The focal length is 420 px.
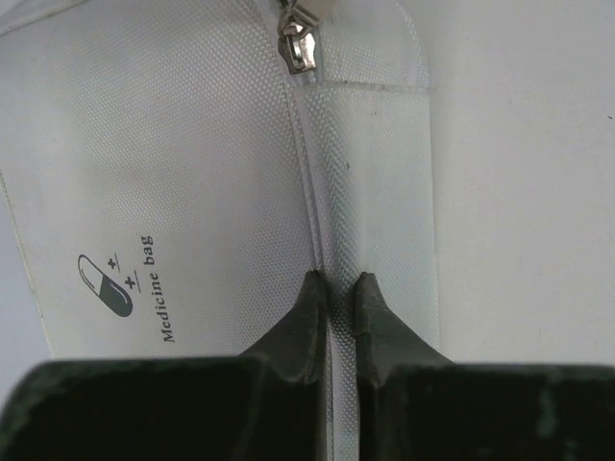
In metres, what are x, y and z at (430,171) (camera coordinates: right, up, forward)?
(0.057, 0.027, 0.185)

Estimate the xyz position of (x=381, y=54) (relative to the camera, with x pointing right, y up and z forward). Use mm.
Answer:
(25, 60, 140)

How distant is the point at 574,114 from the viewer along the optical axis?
0.15 metres

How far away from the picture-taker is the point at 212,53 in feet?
0.44

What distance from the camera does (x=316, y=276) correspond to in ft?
0.44

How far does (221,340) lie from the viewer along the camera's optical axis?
0.18 meters

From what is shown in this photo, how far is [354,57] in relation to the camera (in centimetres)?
12.9

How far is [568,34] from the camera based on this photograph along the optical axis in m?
0.14

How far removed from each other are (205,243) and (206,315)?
3.5 cm

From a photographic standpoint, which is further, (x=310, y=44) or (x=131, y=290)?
(x=131, y=290)

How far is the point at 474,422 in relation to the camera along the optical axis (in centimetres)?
3.0

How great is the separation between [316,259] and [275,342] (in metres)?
0.05

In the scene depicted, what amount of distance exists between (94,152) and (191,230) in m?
0.06

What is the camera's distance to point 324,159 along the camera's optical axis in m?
0.13

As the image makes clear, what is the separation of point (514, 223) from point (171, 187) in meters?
0.14

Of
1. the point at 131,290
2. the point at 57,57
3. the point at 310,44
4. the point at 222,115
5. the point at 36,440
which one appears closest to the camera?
the point at 36,440

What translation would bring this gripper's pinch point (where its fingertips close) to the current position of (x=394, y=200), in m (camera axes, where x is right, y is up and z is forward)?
(0.020, 0.030, 0.007)

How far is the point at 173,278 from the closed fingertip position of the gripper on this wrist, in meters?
0.08

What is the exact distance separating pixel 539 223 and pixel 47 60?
217mm

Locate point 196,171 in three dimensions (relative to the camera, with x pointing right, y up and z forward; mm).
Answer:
(-41, 22, 159)

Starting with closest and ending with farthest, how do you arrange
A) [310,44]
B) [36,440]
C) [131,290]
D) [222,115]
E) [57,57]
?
[36,440]
[310,44]
[222,115]
[57,57]
[131,290]

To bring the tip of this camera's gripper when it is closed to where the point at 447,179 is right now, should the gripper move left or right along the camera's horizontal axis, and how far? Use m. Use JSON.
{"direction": "right", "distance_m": 0.051}

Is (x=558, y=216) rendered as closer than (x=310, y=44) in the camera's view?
No

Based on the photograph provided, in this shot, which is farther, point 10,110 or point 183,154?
point 10,110

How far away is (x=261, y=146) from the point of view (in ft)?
0.45

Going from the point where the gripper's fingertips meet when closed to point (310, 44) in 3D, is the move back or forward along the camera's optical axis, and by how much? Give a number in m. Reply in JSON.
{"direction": "back", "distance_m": 0.031}

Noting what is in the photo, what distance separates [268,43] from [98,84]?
0.09 m
